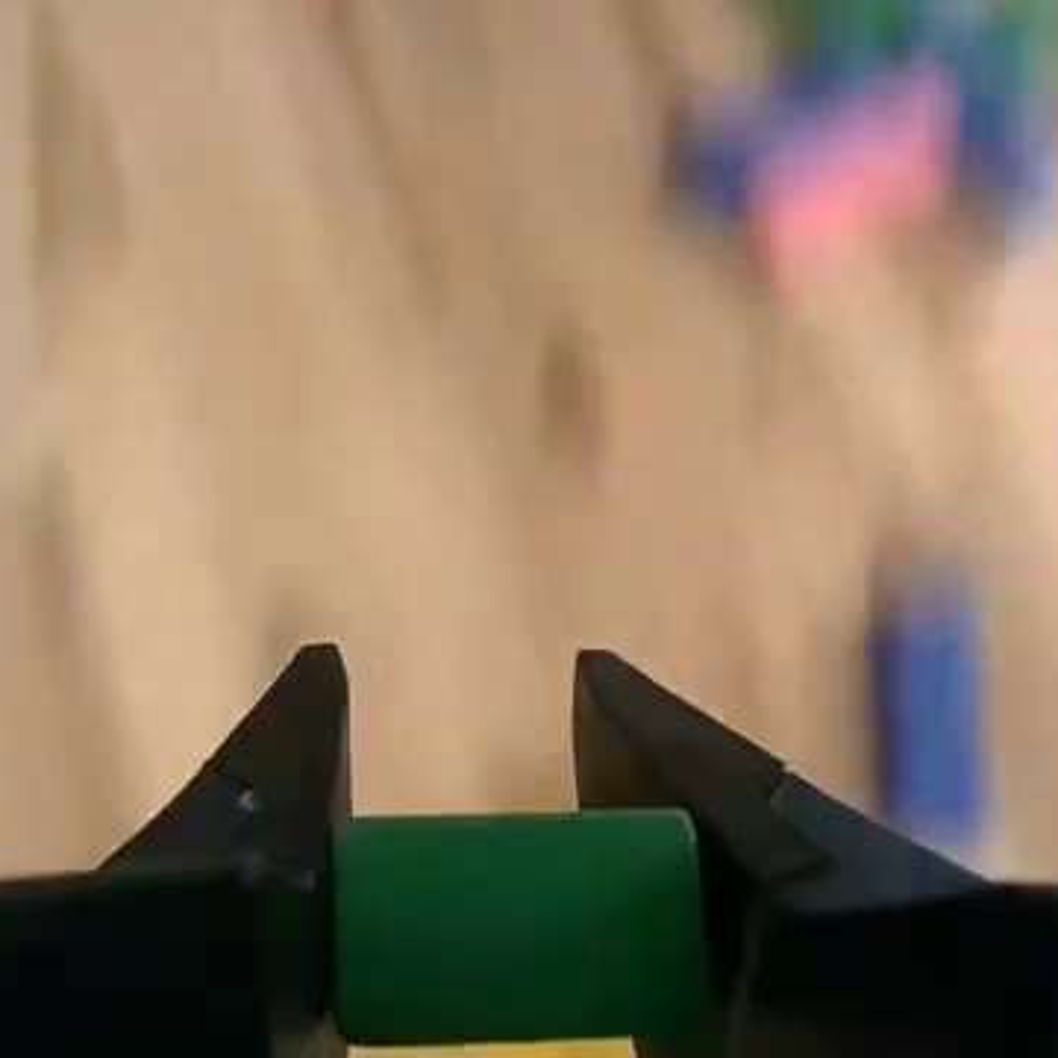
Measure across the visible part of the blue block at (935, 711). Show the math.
Physical size ≈ 3.0 cm
Edge pixels: (877, 713), (983, 710)
Size in the image = √((983 - 877)² + (713 - 710)²) = 106 px
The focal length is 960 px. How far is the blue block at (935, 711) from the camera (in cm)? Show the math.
Depth = focal length × physical size / size in the image = 960 × 3.0 / 106 = 27.2 cm
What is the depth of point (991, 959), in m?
0.04
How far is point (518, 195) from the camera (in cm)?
31.3
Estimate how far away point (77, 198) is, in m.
0.31
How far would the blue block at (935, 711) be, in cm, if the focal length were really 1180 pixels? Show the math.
Depth = focal length × physical size / size in the image = 1180 × 3.0 / 106 = 33.4 cm
